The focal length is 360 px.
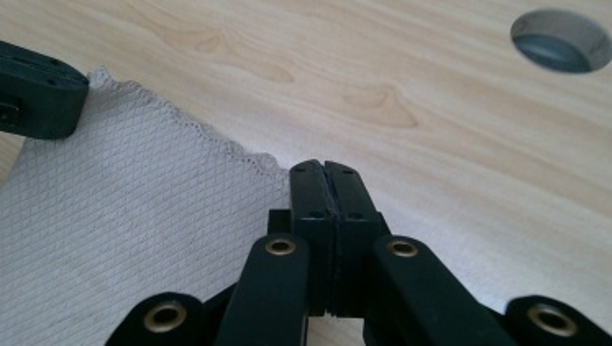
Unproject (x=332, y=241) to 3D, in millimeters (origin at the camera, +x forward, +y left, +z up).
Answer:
(79, -6, -15)

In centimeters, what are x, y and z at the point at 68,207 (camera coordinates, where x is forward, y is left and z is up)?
(12.4, 8.6, -1.2)

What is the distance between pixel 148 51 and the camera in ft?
0.68

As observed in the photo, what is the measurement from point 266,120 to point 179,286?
0.09 meters

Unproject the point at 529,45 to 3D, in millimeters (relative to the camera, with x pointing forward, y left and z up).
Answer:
(201, -122, 70)

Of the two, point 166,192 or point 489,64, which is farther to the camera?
point 489,64

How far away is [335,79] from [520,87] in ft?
0.30

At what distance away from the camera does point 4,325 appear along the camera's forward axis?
0.11m

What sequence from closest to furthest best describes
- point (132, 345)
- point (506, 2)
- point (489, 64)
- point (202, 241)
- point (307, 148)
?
point (132, 345) < point (202, 241) < point (307, 148) < point (489, 64) < point (506, 2)

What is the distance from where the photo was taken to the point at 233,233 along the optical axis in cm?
12.0

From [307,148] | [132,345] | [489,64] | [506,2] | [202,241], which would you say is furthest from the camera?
[506,2]

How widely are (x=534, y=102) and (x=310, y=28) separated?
124mm

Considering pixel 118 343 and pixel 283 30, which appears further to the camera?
pixel 283 30

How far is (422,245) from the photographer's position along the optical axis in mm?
73

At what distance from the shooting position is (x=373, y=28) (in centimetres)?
20.8

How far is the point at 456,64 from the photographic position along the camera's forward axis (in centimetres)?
19.2

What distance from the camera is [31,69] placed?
116 millimetres

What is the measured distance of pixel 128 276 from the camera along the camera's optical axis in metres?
0.12

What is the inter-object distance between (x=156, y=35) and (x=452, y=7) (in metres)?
0.18

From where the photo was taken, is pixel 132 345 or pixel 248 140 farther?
pixel 248 140

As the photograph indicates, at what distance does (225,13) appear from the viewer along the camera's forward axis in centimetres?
22.0

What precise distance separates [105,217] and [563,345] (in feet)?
0.43

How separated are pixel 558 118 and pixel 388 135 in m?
0.08
